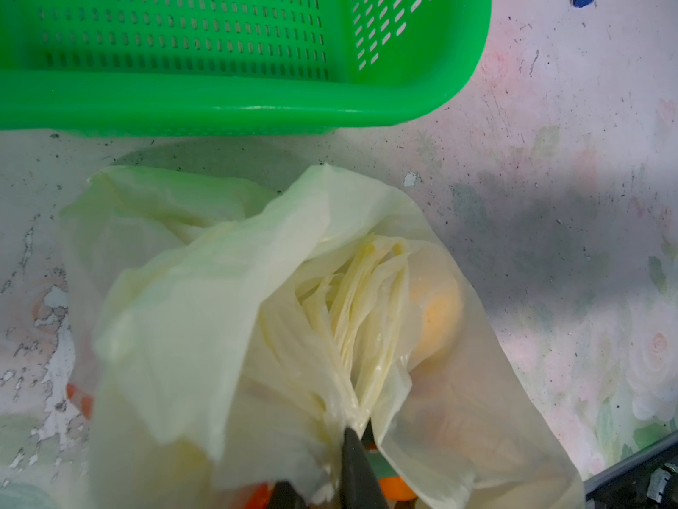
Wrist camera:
The bright green basket located at (191, 101) lies at roughly 9.7 centimetres from the camera.
The point at (646, 240) is at a depth of 36.4 centimetres.
In the depth comparison of the point at (612, 205) and the point at (333, 460), the closer one is the point at (333, 460).
